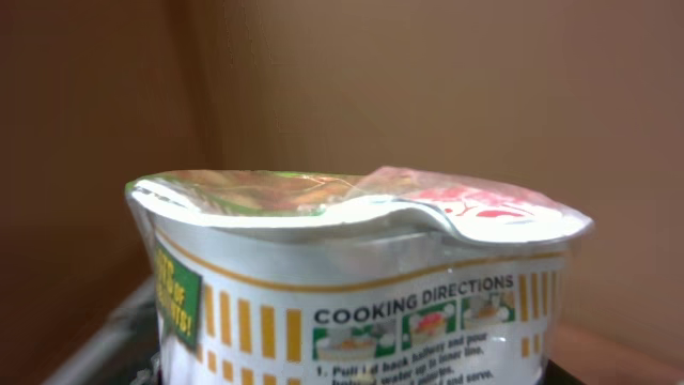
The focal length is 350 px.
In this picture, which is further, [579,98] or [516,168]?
[516,168]

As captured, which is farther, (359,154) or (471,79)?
(359,154)

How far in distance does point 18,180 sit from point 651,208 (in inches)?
30.04

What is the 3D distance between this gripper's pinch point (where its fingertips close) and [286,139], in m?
0.555

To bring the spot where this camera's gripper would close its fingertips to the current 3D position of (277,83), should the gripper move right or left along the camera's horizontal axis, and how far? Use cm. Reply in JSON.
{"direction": "left", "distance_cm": 10.4}

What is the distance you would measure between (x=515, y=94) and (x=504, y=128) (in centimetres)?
4.5

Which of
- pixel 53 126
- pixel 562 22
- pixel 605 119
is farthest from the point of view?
pixel 53 126

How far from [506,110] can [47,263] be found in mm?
645

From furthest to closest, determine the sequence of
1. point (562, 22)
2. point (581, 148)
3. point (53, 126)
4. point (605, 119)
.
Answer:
1. point (53, 126)
2. point (581, 148)
3. point (605, 119)
4. point (562, 22)

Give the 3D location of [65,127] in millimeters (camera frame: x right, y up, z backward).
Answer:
(-365, 86, -453)

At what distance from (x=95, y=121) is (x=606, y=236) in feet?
2.337

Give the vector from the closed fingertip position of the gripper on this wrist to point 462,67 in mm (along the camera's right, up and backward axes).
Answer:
(146, 185, -322)

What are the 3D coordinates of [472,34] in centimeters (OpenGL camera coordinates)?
(14.7, 17.9, -39.0)

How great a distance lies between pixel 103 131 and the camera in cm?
49.5

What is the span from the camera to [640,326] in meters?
0.509

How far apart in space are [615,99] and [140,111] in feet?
2.072

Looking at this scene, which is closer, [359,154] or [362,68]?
[362,68]

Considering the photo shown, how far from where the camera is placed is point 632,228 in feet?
1.407

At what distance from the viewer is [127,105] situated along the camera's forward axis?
1.704 feet

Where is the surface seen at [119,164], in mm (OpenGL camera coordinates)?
(-344, 45, -531)

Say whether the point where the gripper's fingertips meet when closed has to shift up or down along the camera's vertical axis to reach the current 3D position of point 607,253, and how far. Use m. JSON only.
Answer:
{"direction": "down", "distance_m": 0.049}

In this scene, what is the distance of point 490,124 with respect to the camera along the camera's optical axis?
0.444 metres

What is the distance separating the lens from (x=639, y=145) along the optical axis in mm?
377

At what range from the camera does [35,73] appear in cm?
41.0

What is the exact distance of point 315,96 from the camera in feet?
1.773

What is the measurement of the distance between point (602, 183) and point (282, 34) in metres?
0.465

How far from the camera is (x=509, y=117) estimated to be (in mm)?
427
